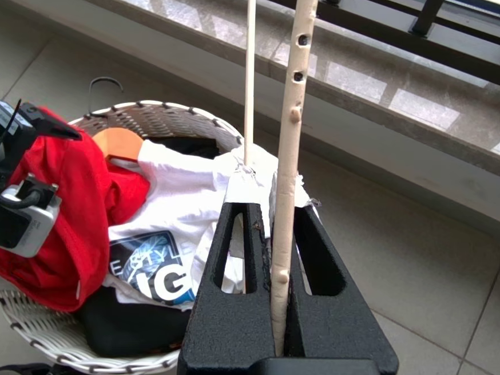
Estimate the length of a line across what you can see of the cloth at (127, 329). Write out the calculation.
True size: about 6.2 cm
Edges: (119, 356), (135, 304)
Apparent size = sqrt((135 - 119)^2 + (356 - 304)^2) = 54 px
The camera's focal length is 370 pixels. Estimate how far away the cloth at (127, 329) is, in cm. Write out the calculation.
Distance from the camera = focal length * true size / apparent size = 370 * 6.2 / 54 = 42.5 cm
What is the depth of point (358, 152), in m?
0.70
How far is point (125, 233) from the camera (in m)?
0.45
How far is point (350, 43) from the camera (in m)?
0.56
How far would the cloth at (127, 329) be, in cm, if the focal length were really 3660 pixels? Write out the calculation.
Distance from the camera = focal length * true size / apparent size = 3660 * 6.2 / 54 = 420.2 cm
